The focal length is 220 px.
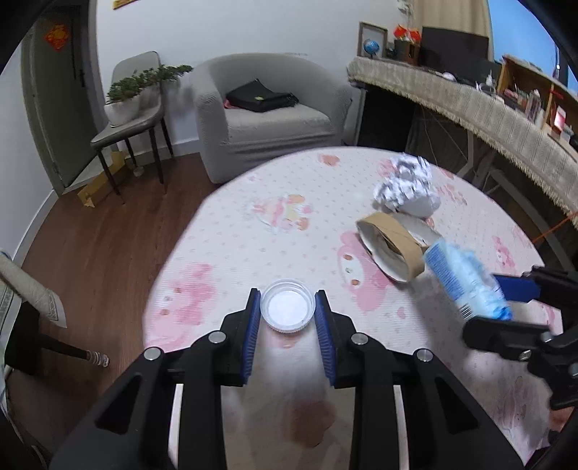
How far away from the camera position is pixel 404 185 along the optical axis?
171 millimetres

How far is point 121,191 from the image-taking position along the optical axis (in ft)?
3.706

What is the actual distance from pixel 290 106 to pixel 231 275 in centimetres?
111.3

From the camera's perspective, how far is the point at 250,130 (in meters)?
0.820

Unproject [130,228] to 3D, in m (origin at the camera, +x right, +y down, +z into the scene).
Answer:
(-0.783, -0.056, 0.907)

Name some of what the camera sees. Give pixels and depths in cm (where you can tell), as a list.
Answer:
- fringed cloth [487,108]
- pink cartoon tablecloth [252,224]: 19.3 cm
- potted plant [130,105]: 78.2 cm
- small white plastic lid [287,311]: 12.5 cm
- grey armchair [267,119]: 84.9 cm

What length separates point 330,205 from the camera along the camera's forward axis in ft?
0.702

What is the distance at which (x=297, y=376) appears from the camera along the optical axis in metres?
0.111

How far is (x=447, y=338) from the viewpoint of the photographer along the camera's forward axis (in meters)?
0.120

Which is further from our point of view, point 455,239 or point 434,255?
point 455,239

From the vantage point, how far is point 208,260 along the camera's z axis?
0.165 m

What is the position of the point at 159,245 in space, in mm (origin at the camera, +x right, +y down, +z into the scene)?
(-548, 25, 842)

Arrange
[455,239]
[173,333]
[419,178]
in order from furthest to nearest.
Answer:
1. [419,178]
2. [455,239]
3. [173,333]

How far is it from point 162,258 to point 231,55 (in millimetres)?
1173

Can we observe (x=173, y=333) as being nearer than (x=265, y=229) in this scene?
Yes

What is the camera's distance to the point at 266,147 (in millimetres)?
894

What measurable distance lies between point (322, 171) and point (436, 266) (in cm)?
18.5

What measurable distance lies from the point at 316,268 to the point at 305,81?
3.890 ft
